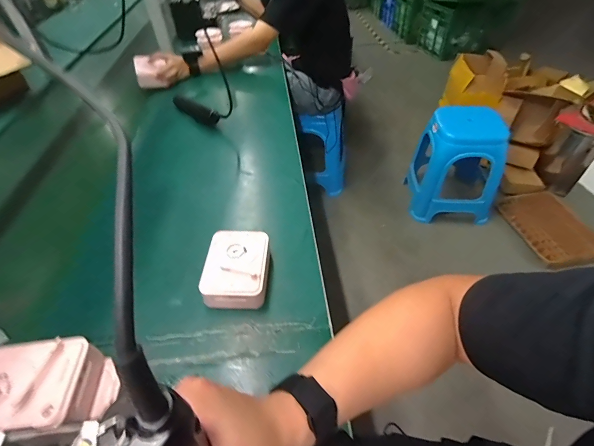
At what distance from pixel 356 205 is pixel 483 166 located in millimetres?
775

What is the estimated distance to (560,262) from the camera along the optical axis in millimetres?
1352

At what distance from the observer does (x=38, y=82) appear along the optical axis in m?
1.112

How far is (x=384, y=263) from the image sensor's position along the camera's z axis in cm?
142.0

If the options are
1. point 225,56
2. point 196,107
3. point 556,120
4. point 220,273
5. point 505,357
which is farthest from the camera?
point 556,120

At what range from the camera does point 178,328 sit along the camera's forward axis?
0.487m

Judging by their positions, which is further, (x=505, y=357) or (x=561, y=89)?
(x=561, y=89)

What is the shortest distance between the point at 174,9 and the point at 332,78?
0.710m

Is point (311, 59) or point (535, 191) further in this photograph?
point (535, 191)

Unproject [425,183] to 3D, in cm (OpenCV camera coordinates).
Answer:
(60.9, -18.5, 150.5)

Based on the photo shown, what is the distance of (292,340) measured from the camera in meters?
0.472

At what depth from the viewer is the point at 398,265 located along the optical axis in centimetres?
139.8

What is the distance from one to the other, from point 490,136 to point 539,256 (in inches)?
21.72

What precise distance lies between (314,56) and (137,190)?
0.876m

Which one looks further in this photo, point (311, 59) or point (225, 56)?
point (311, 59)

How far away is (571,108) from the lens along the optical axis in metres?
1.559

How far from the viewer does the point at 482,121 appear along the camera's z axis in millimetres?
1382

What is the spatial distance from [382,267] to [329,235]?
0.945 ft

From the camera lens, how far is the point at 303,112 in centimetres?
143.5

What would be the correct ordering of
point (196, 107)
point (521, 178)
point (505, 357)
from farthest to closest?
point (521, 178) → point (196, 107) → point (505, 357)

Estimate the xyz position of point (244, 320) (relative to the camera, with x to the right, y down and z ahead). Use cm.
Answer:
(-8.2, 15.1, 49.4)

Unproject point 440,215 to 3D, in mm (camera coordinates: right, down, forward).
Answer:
(711, -39, 1578)

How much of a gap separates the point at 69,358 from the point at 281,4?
48.27 inches
